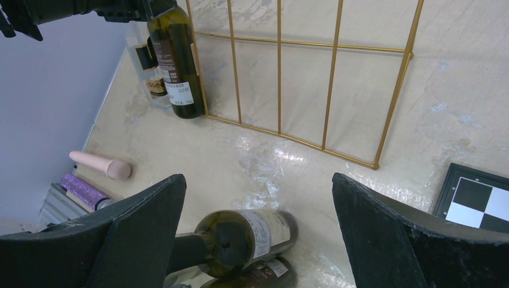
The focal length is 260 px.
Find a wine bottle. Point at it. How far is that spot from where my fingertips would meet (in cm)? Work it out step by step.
Where the fingertips would meet: pixel (256, 193), depth ≈ 14.8 cm
Wine bottle: pixel (168, 26), depth ≈ 43.4 cm
Forward = object depth − fingertip depth = 43.4 − 14.8 = 28.6 cm
Right of the fingertips ≈ -15.0 cm
Down from the fingertips ≈ -22.9 cm
Total distance = √(forward² + right² + down²) = √(28.6² + (-15.0)² + (-22.9)²) = 39.6 cm
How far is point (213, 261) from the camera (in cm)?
26.0
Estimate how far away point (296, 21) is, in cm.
53.1
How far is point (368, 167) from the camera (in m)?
0.417
